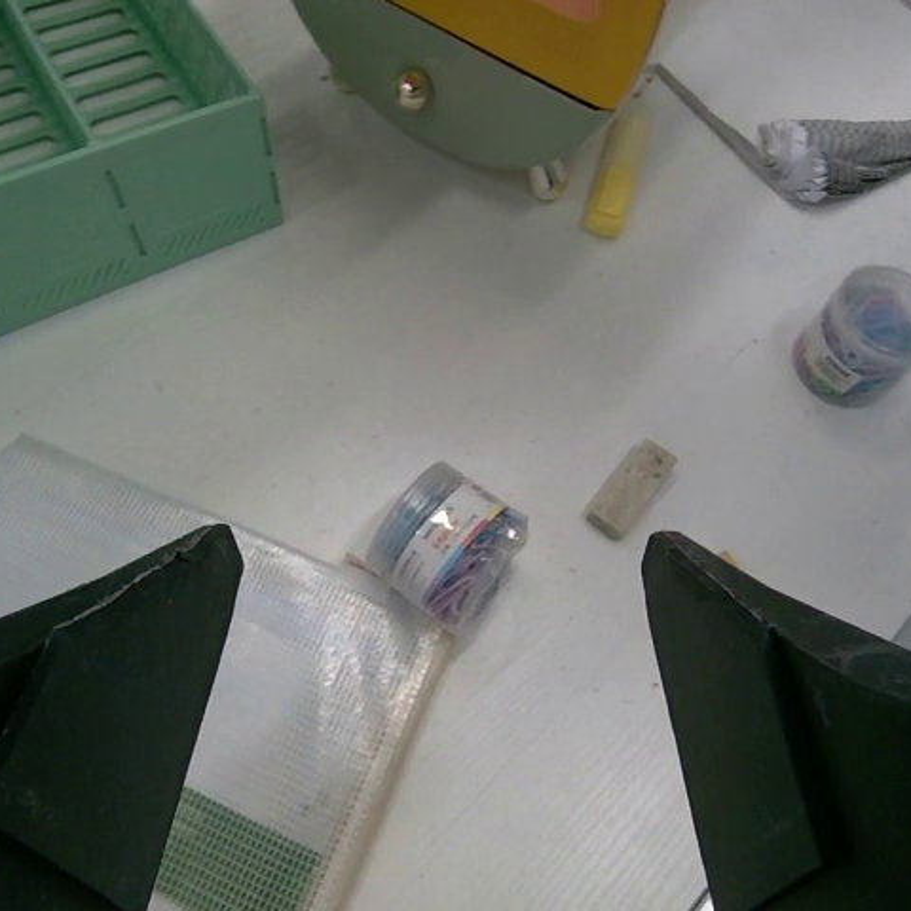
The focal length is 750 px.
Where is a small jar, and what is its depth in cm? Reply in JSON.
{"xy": [885, 321], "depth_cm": 38.3}
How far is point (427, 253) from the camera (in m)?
0.44
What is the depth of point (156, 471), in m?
0.37
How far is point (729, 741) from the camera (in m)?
0.10
